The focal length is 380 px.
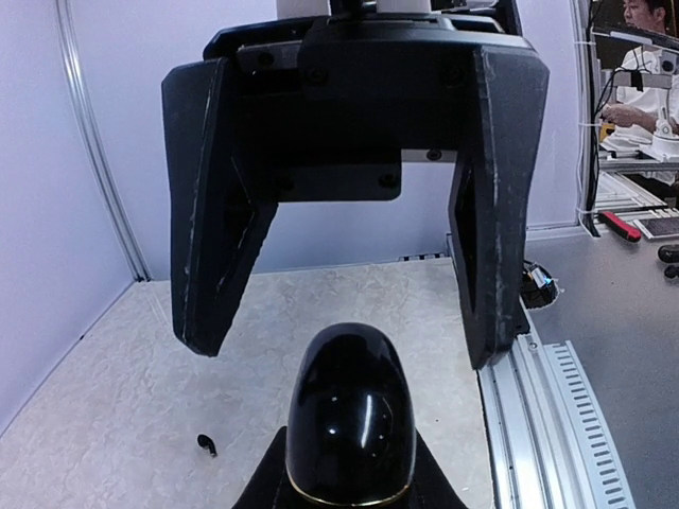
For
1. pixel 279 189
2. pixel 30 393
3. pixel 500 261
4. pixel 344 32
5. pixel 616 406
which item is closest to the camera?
pixel 500 261

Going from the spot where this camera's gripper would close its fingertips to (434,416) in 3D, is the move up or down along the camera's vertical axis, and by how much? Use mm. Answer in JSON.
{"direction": "down", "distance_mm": 121}

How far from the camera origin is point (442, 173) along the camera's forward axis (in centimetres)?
67.7

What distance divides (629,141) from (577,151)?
76.1 cm

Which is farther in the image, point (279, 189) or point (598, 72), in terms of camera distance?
point (598, 72)

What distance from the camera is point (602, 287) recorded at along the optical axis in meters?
0.478

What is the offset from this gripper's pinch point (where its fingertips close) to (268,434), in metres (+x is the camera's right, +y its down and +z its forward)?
(-0.082, 0.149, 0.288)

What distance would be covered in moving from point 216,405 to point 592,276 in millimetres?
587

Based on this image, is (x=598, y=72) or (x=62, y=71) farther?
(x=62, y=71)

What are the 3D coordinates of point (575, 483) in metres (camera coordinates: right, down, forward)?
(0.213, 0.207, 0.249)

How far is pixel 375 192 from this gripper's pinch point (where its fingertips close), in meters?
0.085

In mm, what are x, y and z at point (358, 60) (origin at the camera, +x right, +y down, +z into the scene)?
(5, -52, 91)

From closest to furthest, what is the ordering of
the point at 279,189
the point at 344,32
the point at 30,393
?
the point at 344,32
the point at 279,189
the point at 30,393

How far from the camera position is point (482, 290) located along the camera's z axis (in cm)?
7.2

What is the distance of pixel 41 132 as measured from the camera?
0.567m

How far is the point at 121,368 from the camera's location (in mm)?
519

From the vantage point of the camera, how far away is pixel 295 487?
0.064m

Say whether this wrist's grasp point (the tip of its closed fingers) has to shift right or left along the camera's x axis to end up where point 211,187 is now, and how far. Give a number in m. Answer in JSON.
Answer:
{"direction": "left", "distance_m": 0.033}

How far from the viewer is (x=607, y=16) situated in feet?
1.442

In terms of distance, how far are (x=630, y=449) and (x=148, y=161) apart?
941 mm

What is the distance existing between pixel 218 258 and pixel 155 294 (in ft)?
2.427

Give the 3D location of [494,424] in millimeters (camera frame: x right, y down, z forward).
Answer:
(159, 174, 337)

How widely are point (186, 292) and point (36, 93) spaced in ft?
2.692

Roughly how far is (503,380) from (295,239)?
0.507m

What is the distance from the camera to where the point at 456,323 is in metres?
0.494

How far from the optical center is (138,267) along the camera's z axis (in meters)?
0.854

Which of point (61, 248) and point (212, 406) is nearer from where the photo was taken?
point (212, 406)
